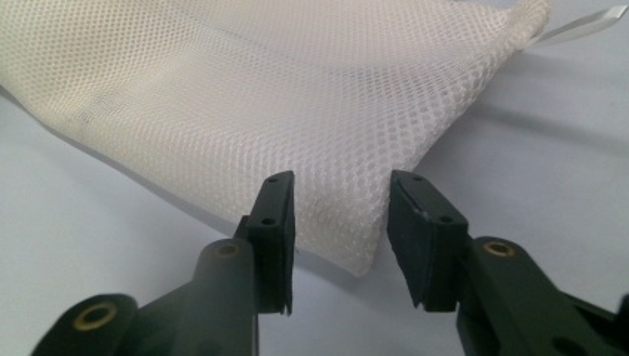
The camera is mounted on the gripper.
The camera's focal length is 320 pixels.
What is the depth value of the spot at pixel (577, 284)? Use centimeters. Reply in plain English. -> Close to 11.8 centimeters.
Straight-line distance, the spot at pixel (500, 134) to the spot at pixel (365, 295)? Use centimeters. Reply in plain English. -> It's about 10.2 centimeters.
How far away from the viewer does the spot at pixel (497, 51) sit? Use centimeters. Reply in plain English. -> It's 15.1 centimeters away.
